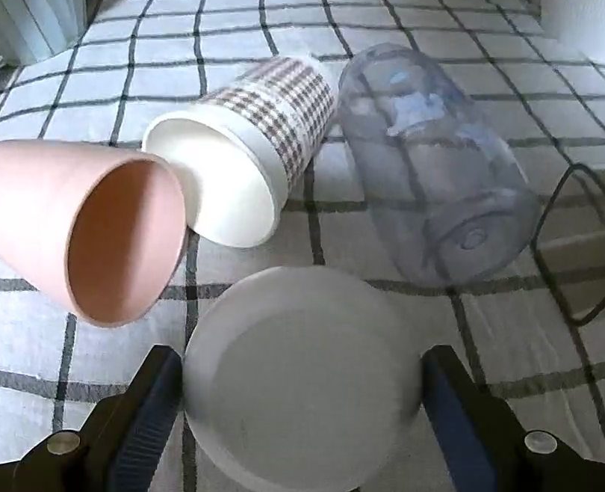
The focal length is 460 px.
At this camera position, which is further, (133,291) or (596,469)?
(133,291)

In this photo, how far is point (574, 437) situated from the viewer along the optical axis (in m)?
0.155

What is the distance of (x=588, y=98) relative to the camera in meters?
0.304

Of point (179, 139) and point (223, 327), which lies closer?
point (223, 327)

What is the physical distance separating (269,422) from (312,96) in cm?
16.1

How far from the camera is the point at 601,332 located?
18.4 centimetres

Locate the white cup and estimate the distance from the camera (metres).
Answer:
(298, 378), 0.103 metres

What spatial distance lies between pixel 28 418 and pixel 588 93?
430mm

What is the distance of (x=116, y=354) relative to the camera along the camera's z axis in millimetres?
184

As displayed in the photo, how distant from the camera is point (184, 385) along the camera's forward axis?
0.110 metres

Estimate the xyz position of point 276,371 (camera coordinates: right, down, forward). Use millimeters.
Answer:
(-6, 29, 104)

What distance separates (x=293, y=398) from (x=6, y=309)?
174 millimetres

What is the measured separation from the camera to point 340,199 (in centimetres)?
23.7

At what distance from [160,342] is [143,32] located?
0.307 m

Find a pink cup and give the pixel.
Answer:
(75, 229)

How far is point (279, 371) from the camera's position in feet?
0.341

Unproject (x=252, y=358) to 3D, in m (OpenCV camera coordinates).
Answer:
(-0.012, 0.026, 0.105)

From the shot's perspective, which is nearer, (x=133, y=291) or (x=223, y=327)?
(x=223, y=327)

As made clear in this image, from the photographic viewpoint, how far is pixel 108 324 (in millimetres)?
174
